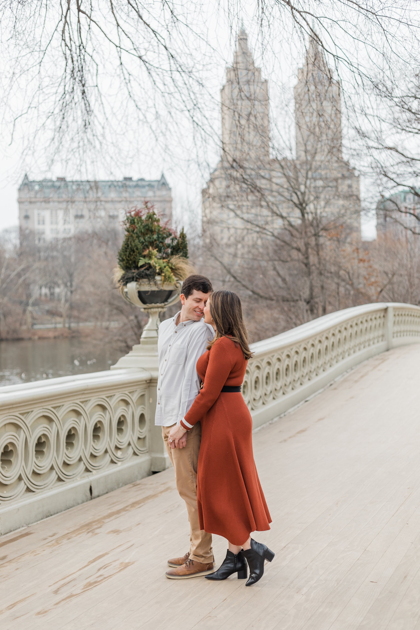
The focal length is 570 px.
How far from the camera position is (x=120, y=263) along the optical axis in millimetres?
6230

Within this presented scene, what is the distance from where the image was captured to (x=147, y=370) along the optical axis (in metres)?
5.48

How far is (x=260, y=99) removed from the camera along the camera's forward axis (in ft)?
16.2

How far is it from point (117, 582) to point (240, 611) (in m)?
0.75

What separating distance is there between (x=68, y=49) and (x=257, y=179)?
10639 millimetres

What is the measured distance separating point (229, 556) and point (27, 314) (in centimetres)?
5076

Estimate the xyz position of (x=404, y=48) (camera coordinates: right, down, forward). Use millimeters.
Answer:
(1441, -1969, 4223)

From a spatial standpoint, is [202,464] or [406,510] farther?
[406,510]

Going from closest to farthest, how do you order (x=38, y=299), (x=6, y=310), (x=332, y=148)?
(x=332, y=148) < (x=6, y=310) < (x=38, y=299)

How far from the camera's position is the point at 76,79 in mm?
4832

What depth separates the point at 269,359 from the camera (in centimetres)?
744

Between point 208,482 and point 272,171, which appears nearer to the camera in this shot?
point 208,482

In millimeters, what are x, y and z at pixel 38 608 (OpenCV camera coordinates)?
(-843, 1443, 2811)

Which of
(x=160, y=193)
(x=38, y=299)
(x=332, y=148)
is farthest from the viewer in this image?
(x=38, y=299)

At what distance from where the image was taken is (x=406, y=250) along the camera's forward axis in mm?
26312

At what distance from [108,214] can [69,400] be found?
2.75m

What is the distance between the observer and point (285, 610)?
269cm

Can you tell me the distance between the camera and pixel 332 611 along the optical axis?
267 centimetres

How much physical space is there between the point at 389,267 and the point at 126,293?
72.5 feet

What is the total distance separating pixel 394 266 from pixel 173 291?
68.4ft

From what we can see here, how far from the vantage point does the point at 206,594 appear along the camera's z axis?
288 cm

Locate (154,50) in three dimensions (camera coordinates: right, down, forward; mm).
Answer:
(-468, -2215, 4785)

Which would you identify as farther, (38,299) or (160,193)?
(38,299)
